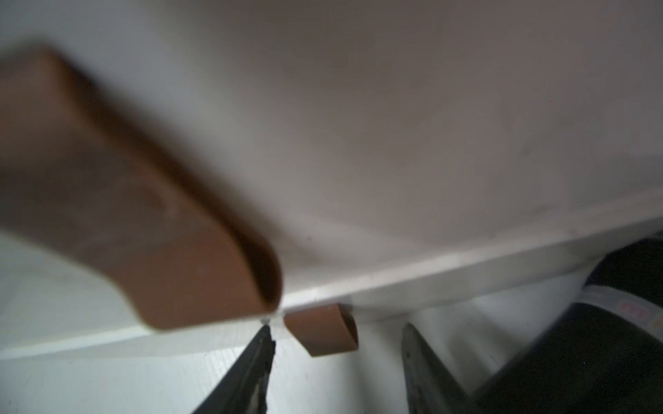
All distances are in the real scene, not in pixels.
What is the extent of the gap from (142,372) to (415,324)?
0.166m

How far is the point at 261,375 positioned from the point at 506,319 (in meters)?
0.115

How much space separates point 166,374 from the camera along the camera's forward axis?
0.455 feet

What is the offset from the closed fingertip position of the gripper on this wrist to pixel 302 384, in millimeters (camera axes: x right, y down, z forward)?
(-17, 36, 26)

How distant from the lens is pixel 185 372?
13.7 centimetres

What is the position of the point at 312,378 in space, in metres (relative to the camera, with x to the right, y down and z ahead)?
(-0.011, 0.084, 0.121)

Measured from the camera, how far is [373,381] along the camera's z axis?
0.115m

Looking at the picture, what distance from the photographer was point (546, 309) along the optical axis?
0.113m

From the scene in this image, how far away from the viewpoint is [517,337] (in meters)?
0.111

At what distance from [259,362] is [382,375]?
6.8 centimetres

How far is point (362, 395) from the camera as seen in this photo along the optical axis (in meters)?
0.114

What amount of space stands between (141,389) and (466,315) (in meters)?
0.191

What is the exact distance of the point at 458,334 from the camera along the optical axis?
0.116 m

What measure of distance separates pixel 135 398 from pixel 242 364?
125 mm

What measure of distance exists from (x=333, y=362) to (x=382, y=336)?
2.9 centimetres

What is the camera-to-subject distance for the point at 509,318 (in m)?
0.114

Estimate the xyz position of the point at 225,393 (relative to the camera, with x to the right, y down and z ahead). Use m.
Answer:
(-0.029, 0.047, 0.062)

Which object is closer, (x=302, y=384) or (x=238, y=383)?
(x=238, y=383)

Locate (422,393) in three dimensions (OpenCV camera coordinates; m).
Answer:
(0.028, 0.055, 0.073)

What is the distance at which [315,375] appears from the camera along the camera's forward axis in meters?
0.122

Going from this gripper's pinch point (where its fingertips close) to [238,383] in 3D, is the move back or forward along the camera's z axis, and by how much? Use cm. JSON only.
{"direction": "back", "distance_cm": 3.0}
